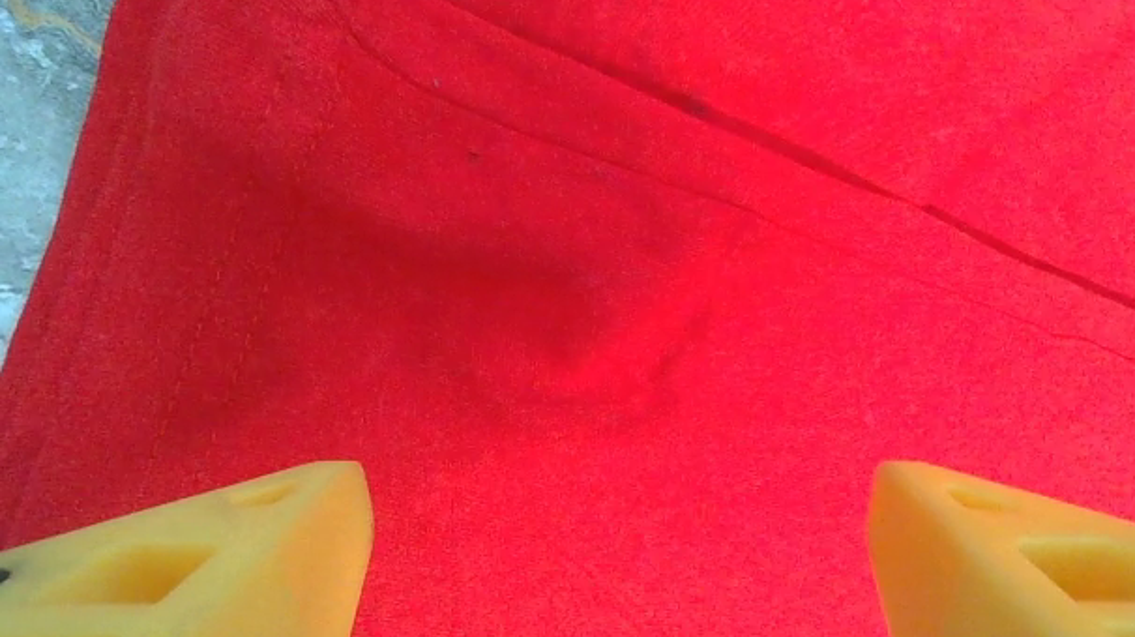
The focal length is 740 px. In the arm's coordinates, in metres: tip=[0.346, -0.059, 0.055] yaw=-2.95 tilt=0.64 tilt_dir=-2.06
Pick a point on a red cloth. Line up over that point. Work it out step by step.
Red cloth: at (619, 160)
Spot straight below the gripper: (521, 434)
Gap right in the picture: about 0.017 m
Gap up in the picture: about 0.049 m
Picture right, in the arm's axes = (cos(yaw), sin(yaw)) = (cos(-2.95), sin(-2.95)) = (-0.982, -0.190)
Picture up, in the arm's axes = (-sin(yaw), cos(yaw)) = (0.190, -0.982)
Move = gap right * picture right + gap up * picture up = 0.017 * (-0.982, -0.190) + 0.049 * (0.190, -0.982) = (-0.007, -0.051) m
Target = tip + move = (0.346, -0.059) + (-0.007, -0.051) = (0.339, -0.110) m
Length of the move = sqrt((-0.007)^2 + (-0.051)^2) = 0.051 m
Lined up before moving (within 0.02 m)? 0.051 >= 0.02, so no
